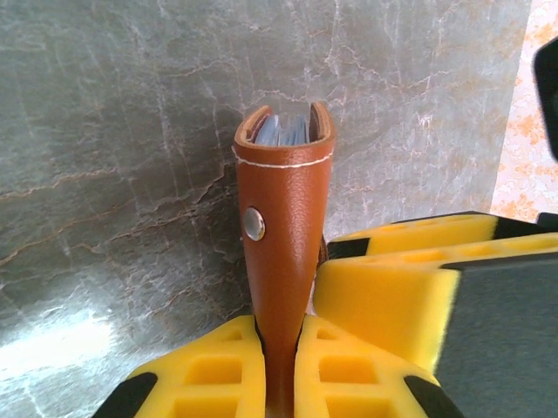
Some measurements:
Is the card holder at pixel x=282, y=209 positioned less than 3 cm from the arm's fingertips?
Nope
